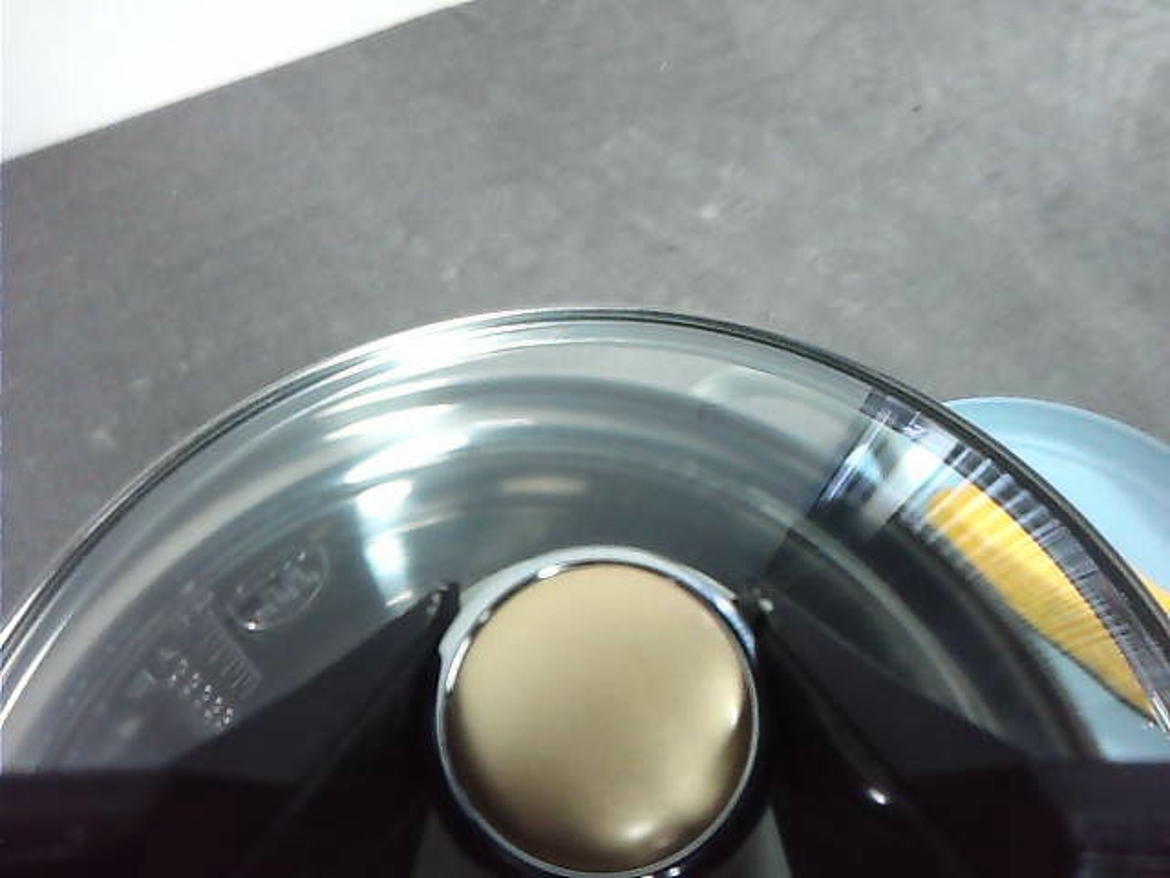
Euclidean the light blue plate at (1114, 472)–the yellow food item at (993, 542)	255 mm
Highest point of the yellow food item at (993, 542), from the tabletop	170 mm
